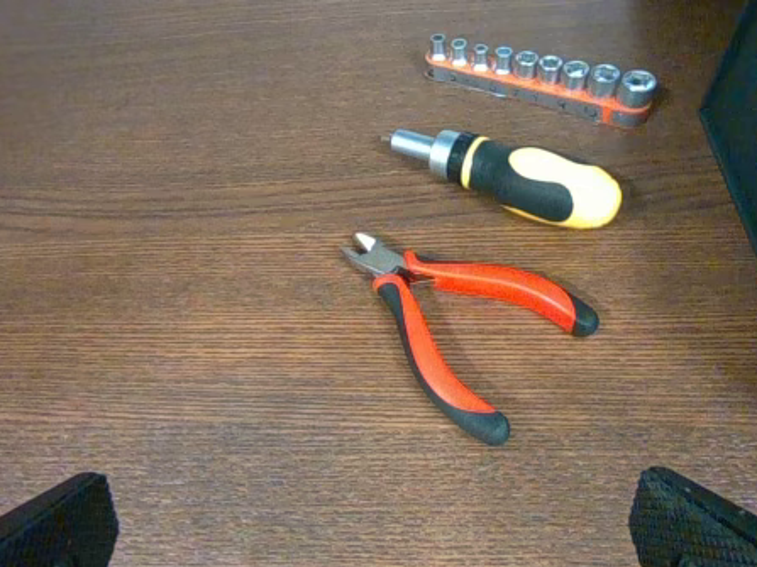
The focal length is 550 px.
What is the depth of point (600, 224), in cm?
22.8
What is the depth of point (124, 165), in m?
0.305
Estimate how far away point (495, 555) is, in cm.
18.0
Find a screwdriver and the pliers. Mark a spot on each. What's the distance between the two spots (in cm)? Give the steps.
Screwdriver: pixel (563, 193), depth ≈ 22.5 cm
Pliers: pixel (498, 281), depth ≈ 22.3 cm
Offset across the image ≈ 4.5 cm
Depth offset = 22.5 - 22.3 = 0.2 cm
Distance = √(offset across the image² + depth offset²) = √(4.5² + 0.2²) = 4.5 cm
